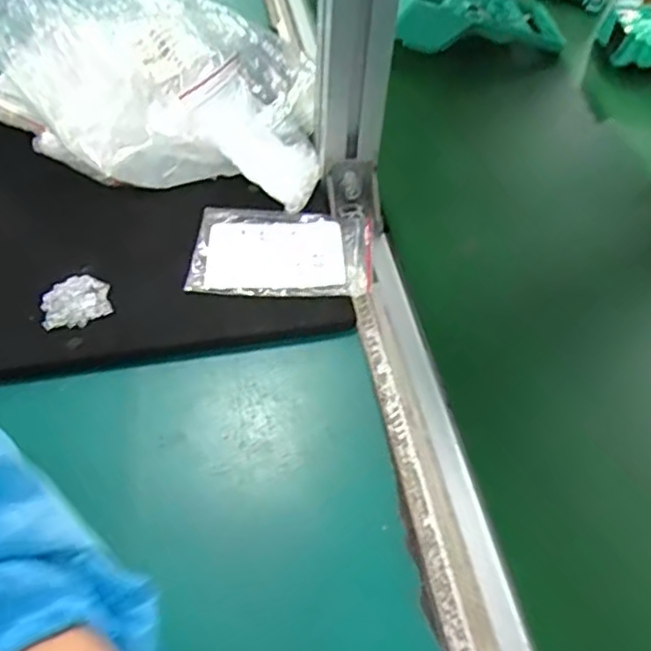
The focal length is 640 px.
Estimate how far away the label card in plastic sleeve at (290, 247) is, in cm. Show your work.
Endpoints: (193, 252), (371, 255)
Real size ≈ 12.2 cm
Apparent size = √((371 − 193)² + (255 − 252)²) = 178 px
Distance = focal length × real size ÷ apparent size = 640 × 12.2 ÷ 178 = 43.9 cm
